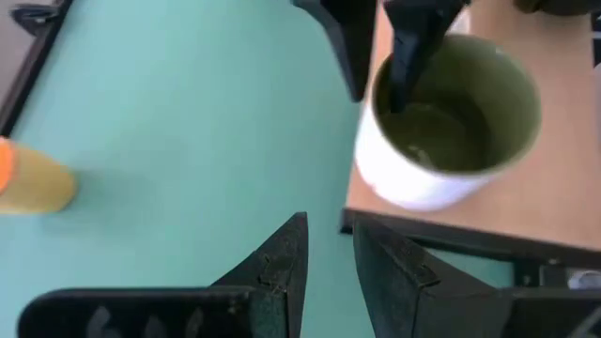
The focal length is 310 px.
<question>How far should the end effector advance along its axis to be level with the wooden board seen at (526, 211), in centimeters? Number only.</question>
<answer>11</answer>
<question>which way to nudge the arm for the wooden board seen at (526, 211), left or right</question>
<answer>right</answer>
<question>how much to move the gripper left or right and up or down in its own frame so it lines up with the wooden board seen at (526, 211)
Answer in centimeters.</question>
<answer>right 16, down 5</answer>
